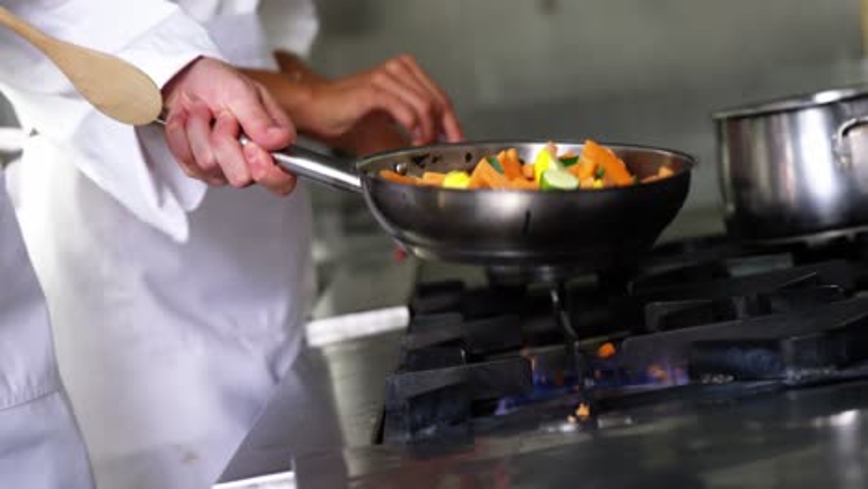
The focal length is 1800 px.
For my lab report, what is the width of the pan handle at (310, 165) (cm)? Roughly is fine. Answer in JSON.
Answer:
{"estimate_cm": 2}
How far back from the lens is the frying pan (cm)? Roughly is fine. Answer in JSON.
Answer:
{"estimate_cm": 129}
